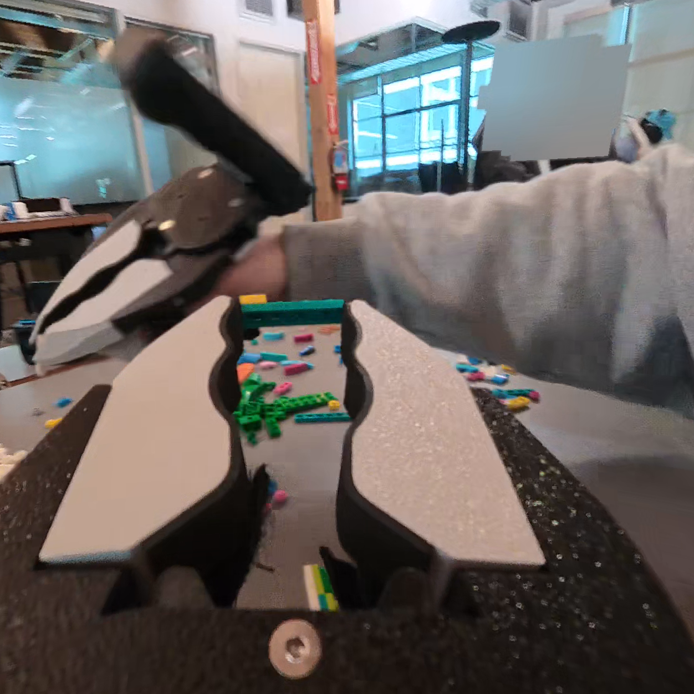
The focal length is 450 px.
Tell me how far into the scene the spot at [682, 32] sits, measured from the camera.
a: 5042 mm b: 2375 mm
a
Do you think the spot at [661, 517] or the spot at [123, 494] is closer to the camera?
a: the spot at [661, 517] b: the spot at [123, 494]
b
Of the spot at [127, 264] and the spot at [258, 346], which has the smaller depth?
a: the spot at [258, 346] b: the spot at [127, 264]
b
What's the length of the vector from the spot at [309, 598] to the spot at [127, 264]?
a: 196 mm b: 766 mm c: 486 mm d: 308 mm
a
Say the depth of the spot at [309, 598].
a: 1822 mm b: 191 mm c: 858 mm d: 404 mm
b
What is the depth value of the spot at [163, 135]?
a: 4445 mm b: 7153 mm c: 11512 mm
a
How long would a straight line from the spot at [661, 517] to the spot at [163, 135] be?
a: 3543 mm b: 5259 mm c: 11586 mm d: 7806 mm
b
